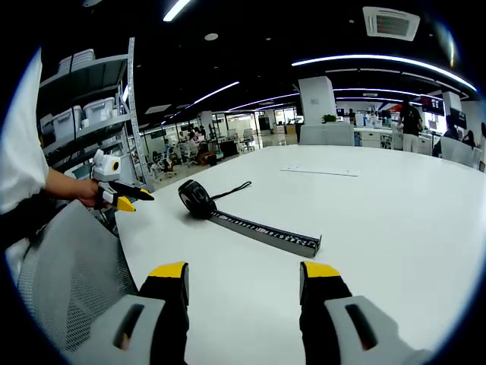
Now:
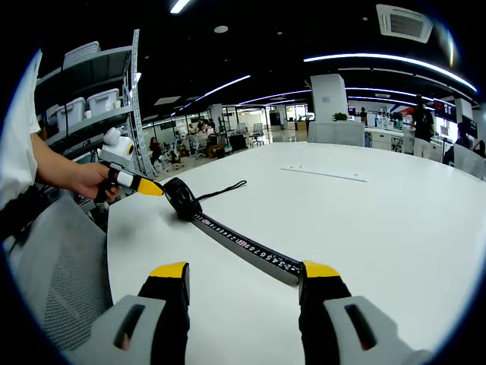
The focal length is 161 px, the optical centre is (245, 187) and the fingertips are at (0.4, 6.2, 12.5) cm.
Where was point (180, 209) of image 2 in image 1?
[195, 209]
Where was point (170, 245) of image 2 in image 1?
[189, 242]
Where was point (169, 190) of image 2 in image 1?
[186, 191]
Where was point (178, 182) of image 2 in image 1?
[194, 183]
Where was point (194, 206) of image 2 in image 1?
[209, 205]
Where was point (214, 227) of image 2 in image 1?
[234, 221]
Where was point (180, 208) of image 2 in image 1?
[196, 208]
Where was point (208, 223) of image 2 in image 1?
[226, 218]
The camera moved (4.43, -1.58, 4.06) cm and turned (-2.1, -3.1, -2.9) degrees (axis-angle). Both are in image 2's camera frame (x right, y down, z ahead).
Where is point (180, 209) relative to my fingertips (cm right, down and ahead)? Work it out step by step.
In image 1: (195, 209)
Lens distortion: too large to triangulate
Depth by eye ≈ 32.1 cm
Right of the camera ≈ -14.0 cm
Down from the camera ≈ 4.7 cm
Offset = (right, down, depth) − fingertips = (-14.0, 4.7, 32.1) − (0.4, 6.2, 12.5) = (-14.4, -1.5, 19.6) cm
Is that point where the fingertips would close? no
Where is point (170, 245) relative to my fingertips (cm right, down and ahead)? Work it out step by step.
In image 1: (189, 242)
Lens distortion: too large to triangulate
Depth by eye ≈ 25.3 cm
Right of the camera ≈ -13.6 cm
Down from the camera ≈ 10.5 cm
Offset = (right, down, depth) − fingertips = (-13.6, 10.5, 25.3) − (0.4, 6.2, 12.5) = (-14.0, 4.3, 12.8) cm
Is that point where the fingertips would close? no
